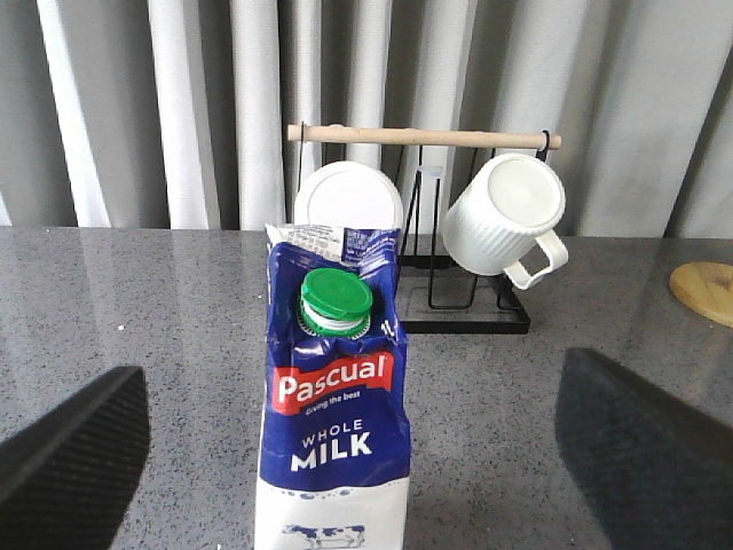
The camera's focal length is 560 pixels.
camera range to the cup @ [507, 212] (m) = 0.45
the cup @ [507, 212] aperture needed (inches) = 4
